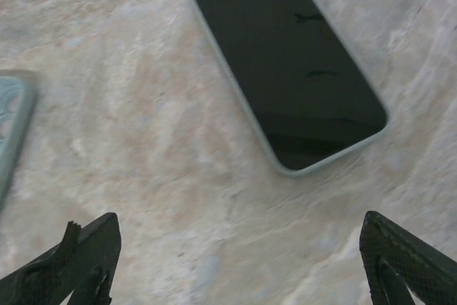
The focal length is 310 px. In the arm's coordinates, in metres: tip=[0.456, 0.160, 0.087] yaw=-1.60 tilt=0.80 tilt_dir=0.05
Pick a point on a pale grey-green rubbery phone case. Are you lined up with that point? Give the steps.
Pale grey-green rubbery phone case: at (7, 97)
Where the gripper would land, going straight down: (252, 228)
Gap right in the picture ~ -0.169 m
Gap up in the picture ~ 0.086 m
Picture right, in the arm's axes = (cos(yaw), sin(yaw)) = (cos(-1.60), sin(-1.60)) = (-0.029, -1.000)
Picture up, in the arm's axes = (-sin(yaw), cos(yaw)) = (1.000, -0.029)
Move = gap right * picture right + gap up * picture up = -0.169 * (-0.029, -1.000) + 0.086 * (1.000, -0.029) = (0.091, 0.167) m
Goal = tip + move = (0.456, 0.160) + (0.091, 0.167) = (0.547, 0.327) m
Distance to move = sqrt(0.091**2 + 0.167**2) = 0.190 m
Lined up (within 0.02 m)? 0.190 >= 0.02, so no
